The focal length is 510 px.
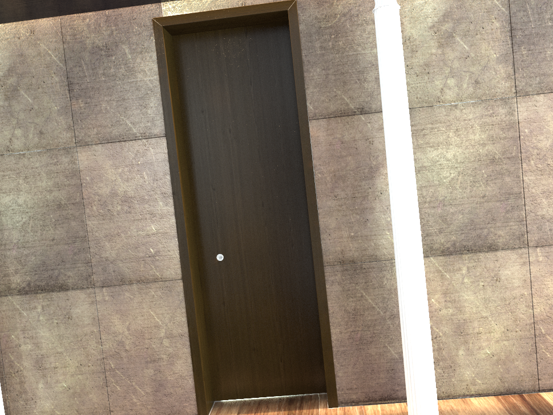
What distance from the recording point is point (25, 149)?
3581 mm

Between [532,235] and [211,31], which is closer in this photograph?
[532,235]

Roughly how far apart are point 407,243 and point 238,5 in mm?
1931

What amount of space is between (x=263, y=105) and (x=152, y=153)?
0.87 metres

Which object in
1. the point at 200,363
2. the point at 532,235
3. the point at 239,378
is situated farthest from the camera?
the point at 239,378

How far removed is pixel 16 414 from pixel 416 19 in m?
3.97

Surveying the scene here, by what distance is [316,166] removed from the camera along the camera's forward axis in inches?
136

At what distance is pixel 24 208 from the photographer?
11.8 ft

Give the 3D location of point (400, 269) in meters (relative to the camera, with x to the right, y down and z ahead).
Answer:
(0.78, 0.39, 3.17)

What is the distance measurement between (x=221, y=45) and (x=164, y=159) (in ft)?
3.06

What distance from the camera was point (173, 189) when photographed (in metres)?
3.52

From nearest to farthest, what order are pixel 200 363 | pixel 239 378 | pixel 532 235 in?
pixel 532 235
pixel 200 363
pixel 239 378

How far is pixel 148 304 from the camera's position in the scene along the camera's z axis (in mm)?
3591

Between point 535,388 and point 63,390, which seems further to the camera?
point 63,390

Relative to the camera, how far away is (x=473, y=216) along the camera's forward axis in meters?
3.39

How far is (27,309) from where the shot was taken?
3656mm

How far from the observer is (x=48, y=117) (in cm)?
355

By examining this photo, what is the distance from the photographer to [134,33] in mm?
3474

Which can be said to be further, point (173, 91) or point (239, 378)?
point (239, 378)

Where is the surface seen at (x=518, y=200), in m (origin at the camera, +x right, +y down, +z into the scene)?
(1.61, -0.05, 3.36)

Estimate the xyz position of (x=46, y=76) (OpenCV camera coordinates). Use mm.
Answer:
(-1603, -911, 3536)

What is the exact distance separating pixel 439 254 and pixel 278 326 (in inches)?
50.5

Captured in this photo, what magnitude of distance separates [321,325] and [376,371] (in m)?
0.51
